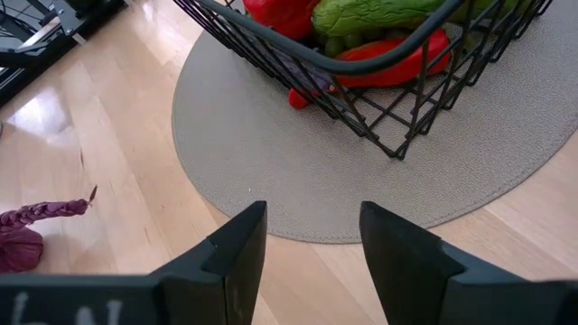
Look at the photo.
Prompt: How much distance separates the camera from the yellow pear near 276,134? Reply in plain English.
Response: This photo doesn't show any yellow pear.

Prompt: How much distance separates the camera from the surface at 113,218? Reply in plain English.
Response: From where the picture was taken, the surface at 113,218 is about 28.4 centimeters away.

Prompt: Find the basket and give the pixel.
Response: 379,90

